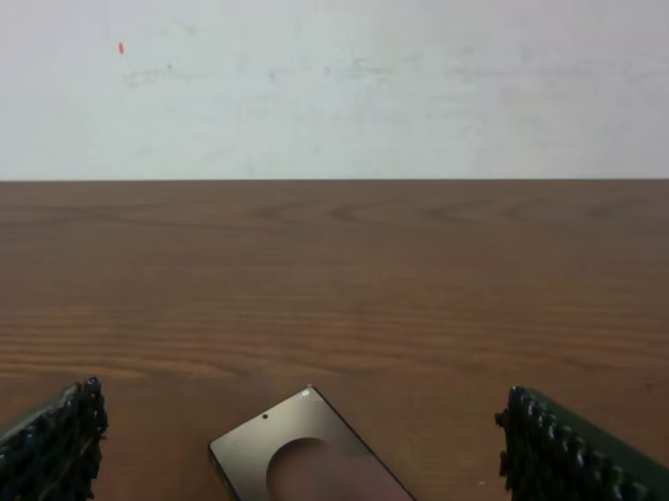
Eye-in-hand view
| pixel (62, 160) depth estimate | 57.2 centimeters |
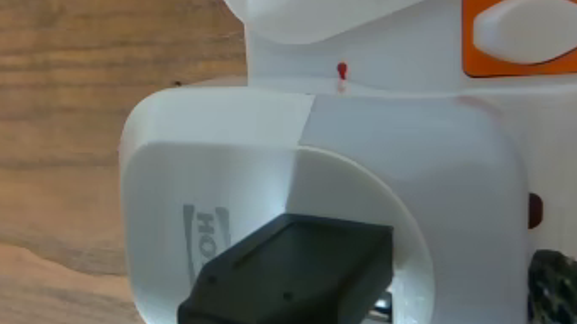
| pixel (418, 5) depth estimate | 9.6 centimeters |
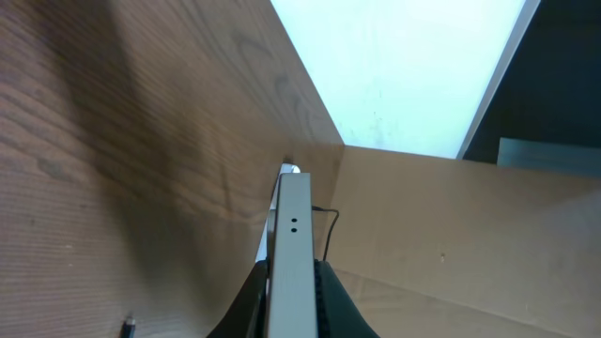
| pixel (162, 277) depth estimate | 37.4 centimeters |
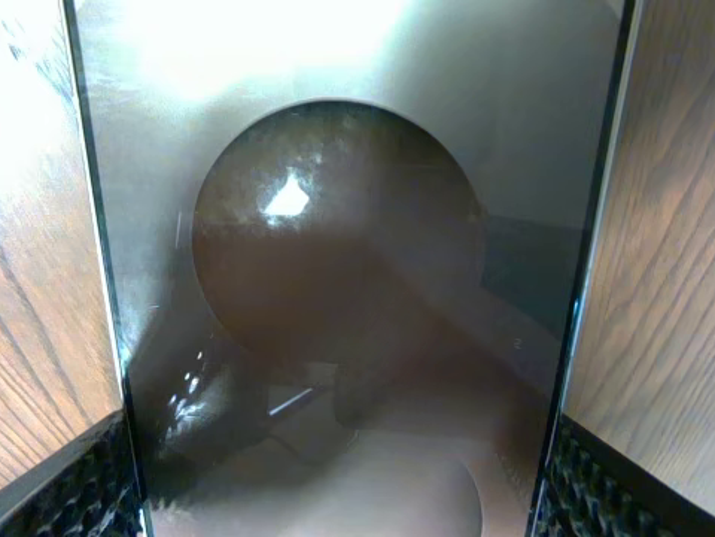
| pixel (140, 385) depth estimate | 8.2 centimeters |
